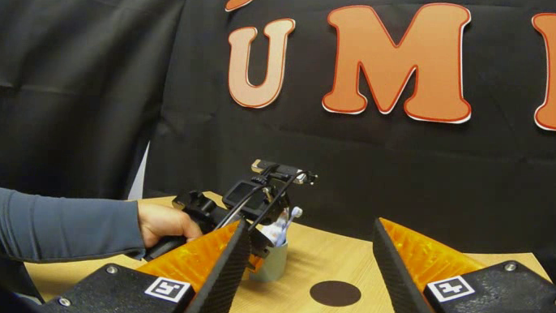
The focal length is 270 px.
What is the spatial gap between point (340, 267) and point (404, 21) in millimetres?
638

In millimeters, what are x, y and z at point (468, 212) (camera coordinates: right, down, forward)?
(406, 164, 451)

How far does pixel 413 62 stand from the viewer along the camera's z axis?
0.463 metres

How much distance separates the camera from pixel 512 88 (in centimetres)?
33.7

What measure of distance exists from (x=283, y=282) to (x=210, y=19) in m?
1.021

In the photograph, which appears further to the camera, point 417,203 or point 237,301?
point 417,203

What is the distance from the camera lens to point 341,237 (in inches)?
26.17

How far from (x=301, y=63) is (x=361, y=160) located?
0.328 m

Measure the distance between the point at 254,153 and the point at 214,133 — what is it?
8.24 inches

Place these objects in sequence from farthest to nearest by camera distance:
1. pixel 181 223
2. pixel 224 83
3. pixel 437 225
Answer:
1. pixel 224 83
2. pixel 437 225
3. pixel 181 223

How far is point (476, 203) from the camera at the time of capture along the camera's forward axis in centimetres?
43.6

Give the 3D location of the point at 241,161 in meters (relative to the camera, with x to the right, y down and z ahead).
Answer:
(-0.118, 0.022, 0.844)

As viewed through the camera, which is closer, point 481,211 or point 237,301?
point 237,301

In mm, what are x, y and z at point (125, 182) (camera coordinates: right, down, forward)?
(-634, 148, 945)

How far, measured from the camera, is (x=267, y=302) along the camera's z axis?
38.3 centimetres

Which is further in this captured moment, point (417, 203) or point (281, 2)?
point (281, 2)

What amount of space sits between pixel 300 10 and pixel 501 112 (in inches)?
23.94

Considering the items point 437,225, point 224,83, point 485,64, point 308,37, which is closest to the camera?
point 485,64

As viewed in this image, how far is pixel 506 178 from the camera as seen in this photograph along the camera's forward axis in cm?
38.1

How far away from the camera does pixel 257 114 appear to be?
0.779 meters

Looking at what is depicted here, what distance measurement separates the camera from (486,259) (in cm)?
42.3

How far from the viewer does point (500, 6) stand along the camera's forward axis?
0.301 metres

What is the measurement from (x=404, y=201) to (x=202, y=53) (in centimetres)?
89.3
